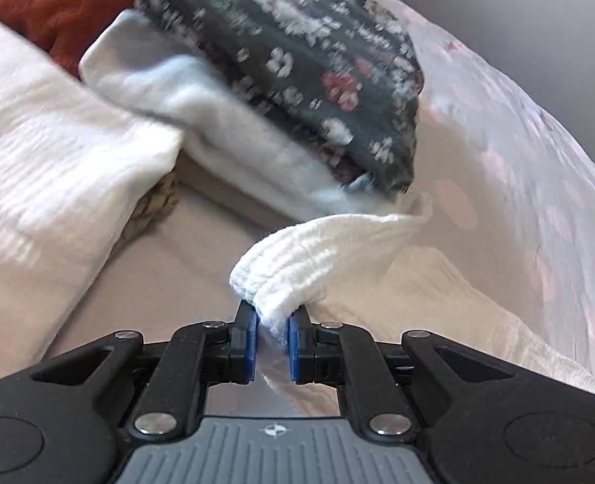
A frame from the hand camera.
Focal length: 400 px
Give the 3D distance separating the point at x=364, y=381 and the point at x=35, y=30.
My estimate is 31.0 centimetres.
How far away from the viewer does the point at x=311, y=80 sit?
23.3 centimetres or so.
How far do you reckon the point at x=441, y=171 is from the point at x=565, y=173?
My estimate is 47.0 centimetres.
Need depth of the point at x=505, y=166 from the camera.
Looks like 55.4 centimetres.
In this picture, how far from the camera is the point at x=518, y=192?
Roughly 52.7 centimetres from the viewpoint.
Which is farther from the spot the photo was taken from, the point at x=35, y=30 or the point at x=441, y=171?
The farther one is the point at x=441, y=171.
